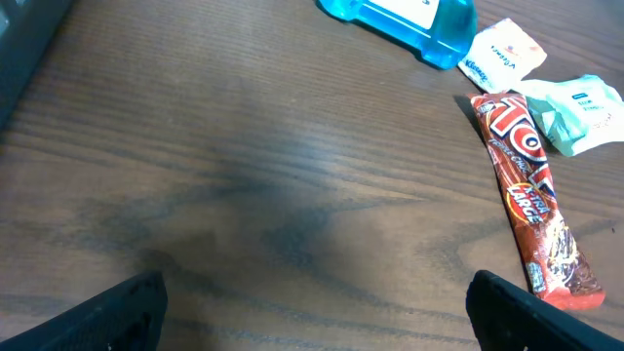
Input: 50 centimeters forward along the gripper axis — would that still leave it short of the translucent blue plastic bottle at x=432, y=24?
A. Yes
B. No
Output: B
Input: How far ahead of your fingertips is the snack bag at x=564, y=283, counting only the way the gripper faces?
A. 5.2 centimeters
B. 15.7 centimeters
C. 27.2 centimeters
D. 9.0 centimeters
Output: D
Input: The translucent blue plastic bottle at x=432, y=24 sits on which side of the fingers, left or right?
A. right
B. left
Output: A
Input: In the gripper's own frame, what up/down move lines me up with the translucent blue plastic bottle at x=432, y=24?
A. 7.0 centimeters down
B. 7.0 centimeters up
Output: B
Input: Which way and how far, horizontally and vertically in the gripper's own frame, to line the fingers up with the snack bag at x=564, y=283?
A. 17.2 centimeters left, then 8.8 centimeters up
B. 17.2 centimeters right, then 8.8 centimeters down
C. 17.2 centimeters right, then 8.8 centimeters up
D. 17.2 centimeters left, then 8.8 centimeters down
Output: B
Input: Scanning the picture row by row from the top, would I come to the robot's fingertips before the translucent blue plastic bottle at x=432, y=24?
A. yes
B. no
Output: B
